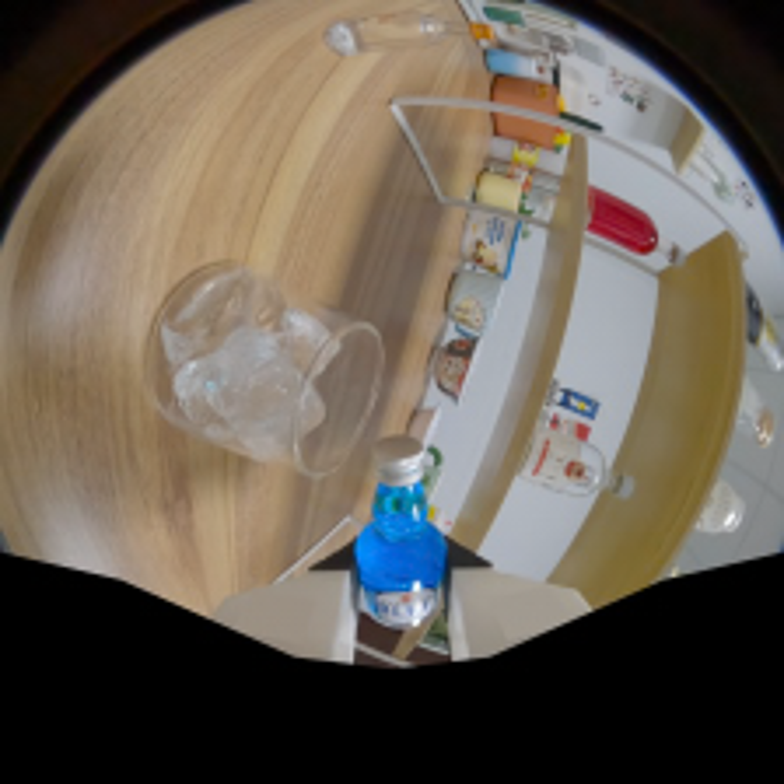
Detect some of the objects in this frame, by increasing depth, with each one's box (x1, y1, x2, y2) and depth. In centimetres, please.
1. clear glass with ice: [147, 262, 385, 480], 9.4 cm
2. wooden shelf: [452, 136, 588, 550], 15.7 cm
3. clear glass bottle: [518, 413, 634, 497], 16.8 cm
4. clear bottle with label: [476, 161, 556, 224], 47.6 cm
5. small blue box: [553, 388, 598, 420], 177.1 cm

